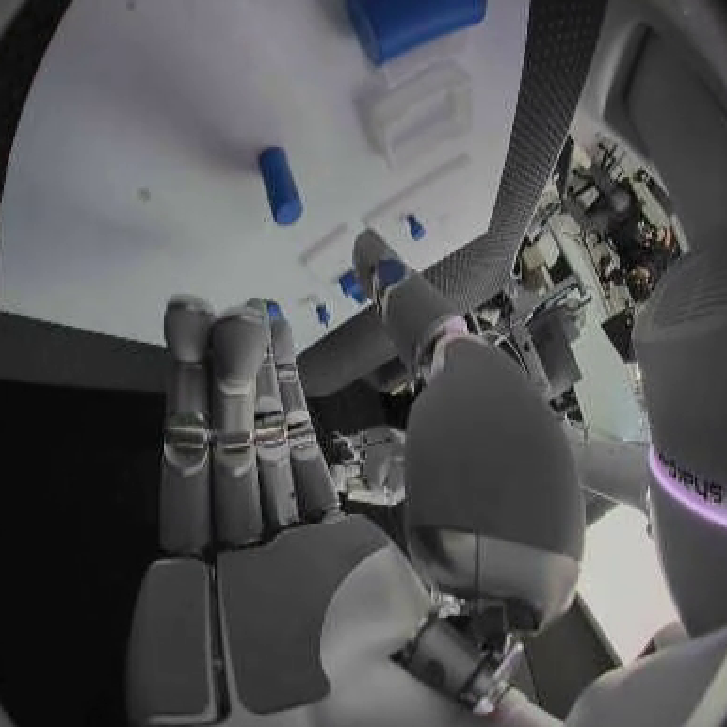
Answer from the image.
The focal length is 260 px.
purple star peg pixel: No purple star peg in view.
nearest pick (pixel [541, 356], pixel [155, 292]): Pixel [155, 292].
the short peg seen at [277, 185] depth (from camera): 11.0 cm.
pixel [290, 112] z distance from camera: 11.0 cm.
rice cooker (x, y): No rice cooker in this image.
